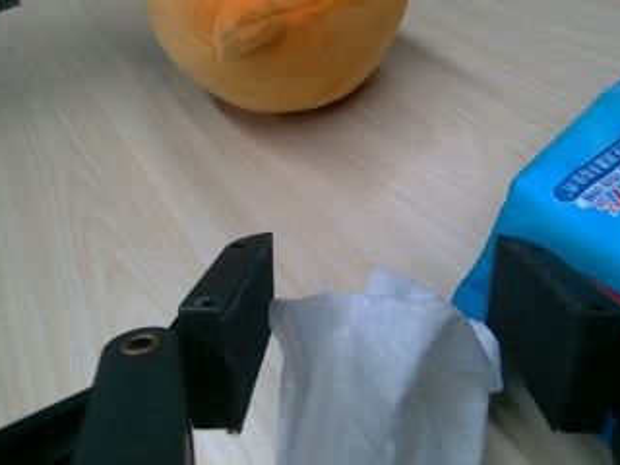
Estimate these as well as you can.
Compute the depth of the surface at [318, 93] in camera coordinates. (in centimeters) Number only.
22.2
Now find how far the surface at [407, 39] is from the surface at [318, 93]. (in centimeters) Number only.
9.9
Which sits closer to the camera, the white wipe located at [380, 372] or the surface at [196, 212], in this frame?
white wipe located at [380, 372]
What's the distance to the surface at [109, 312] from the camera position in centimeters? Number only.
19.2
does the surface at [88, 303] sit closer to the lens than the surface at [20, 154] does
Yep.
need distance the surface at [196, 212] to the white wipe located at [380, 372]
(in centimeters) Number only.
15.8
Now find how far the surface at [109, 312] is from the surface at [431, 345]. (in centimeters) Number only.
15.6
